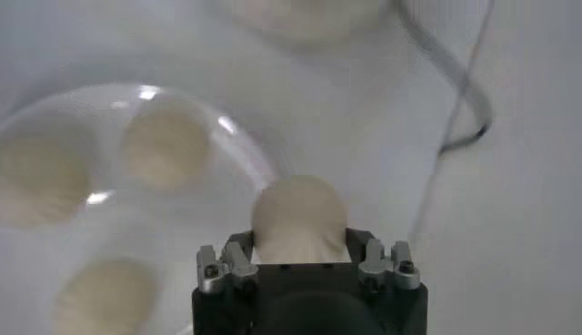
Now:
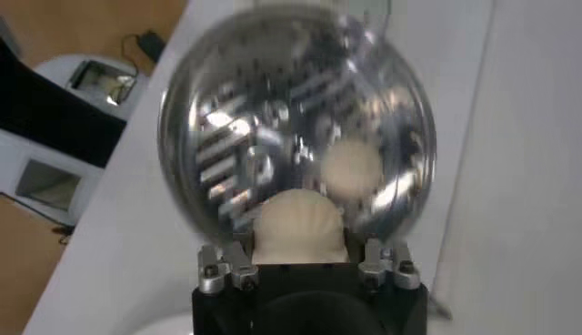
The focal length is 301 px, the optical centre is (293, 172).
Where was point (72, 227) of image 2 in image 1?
out of view
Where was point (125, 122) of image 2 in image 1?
out of view
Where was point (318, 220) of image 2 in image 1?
moved
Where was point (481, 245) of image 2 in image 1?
[498, 94]
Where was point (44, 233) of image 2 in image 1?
out of view
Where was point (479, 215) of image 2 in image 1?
[501, 61]
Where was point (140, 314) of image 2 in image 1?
[66, 89]
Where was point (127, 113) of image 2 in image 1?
out of view
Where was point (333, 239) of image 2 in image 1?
moved
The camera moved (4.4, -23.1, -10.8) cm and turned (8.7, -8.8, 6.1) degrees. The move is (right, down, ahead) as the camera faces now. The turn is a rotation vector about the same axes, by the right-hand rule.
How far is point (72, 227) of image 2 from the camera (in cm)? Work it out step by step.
In image 1: out of view, so can't triangulate
Depth ≈ 94.8 cm
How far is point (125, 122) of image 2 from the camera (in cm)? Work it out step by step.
In image 1: out of view, so can't triangulate
Depth ≈ 99.8 cm
